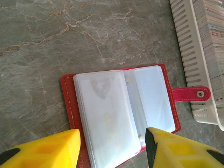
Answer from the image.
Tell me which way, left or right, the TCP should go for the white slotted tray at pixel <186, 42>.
Going by the photo, right.

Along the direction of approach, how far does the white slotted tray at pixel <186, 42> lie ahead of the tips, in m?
Close to 0.185 m.

